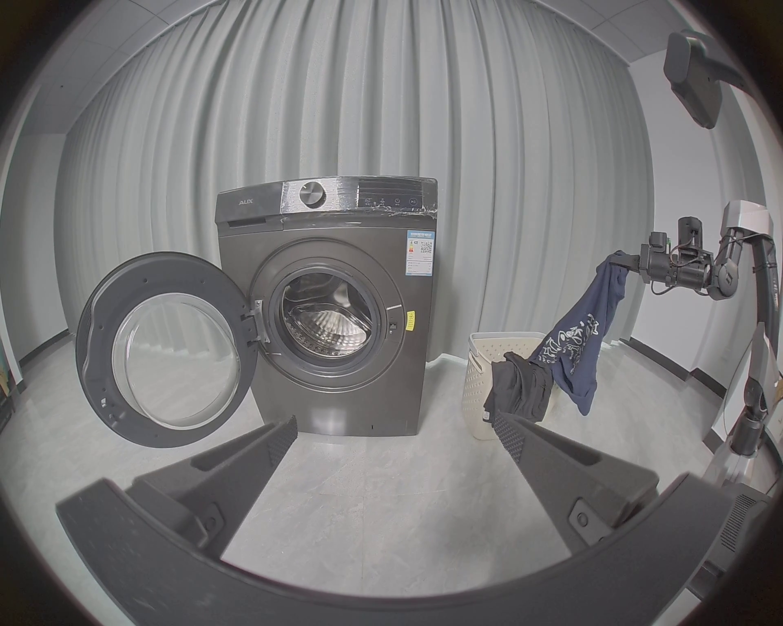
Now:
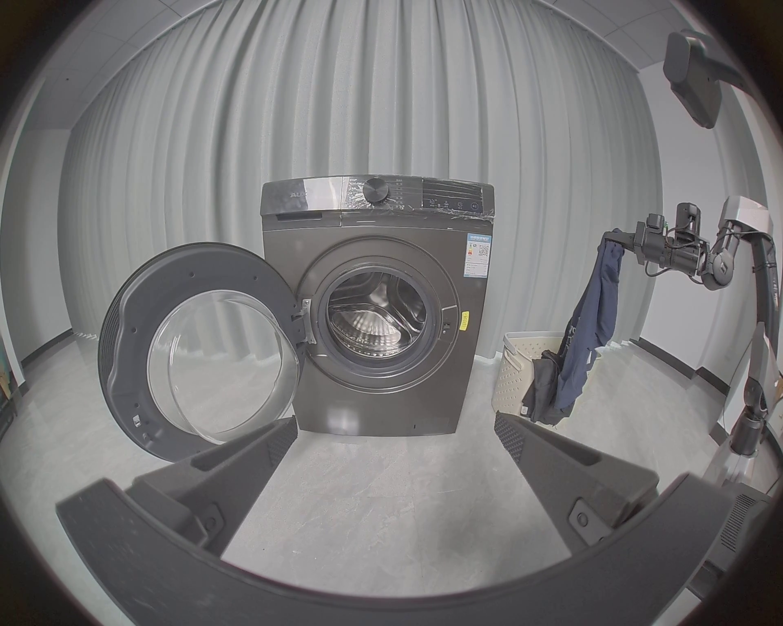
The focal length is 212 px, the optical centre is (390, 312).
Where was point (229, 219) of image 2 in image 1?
[207, 222]
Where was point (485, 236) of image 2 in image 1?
[427, 232]
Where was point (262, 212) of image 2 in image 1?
[216, 219]
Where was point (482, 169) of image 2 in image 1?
[453, 166]
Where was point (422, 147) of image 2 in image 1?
[390, 146]
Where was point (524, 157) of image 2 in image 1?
[499, 152]
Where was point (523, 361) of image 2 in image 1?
[484, 363]
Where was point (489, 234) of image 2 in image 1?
[433, 230]
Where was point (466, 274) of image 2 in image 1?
[408, 272]
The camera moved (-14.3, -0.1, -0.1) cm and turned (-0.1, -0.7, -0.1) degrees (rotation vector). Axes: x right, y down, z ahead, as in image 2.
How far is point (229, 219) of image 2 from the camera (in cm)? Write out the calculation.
In image 1: (207, 222)
Lens distortion: too large to triangulate
Depth by eye ≈ 89.5 cm
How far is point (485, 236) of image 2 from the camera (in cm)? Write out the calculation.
In image 1: (427, 232)
Lens distortion: too large to triangulate
Depth by eye ≈ 49.2 cm
